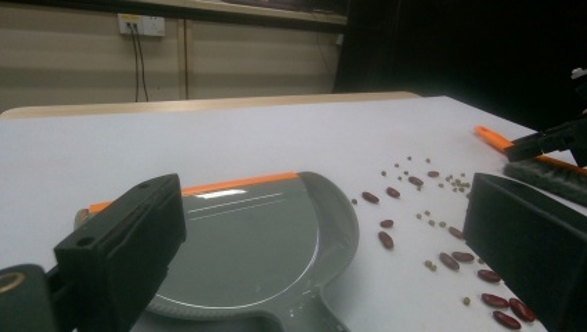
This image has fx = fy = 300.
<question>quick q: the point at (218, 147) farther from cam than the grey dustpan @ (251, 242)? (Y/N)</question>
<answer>Y</answer>
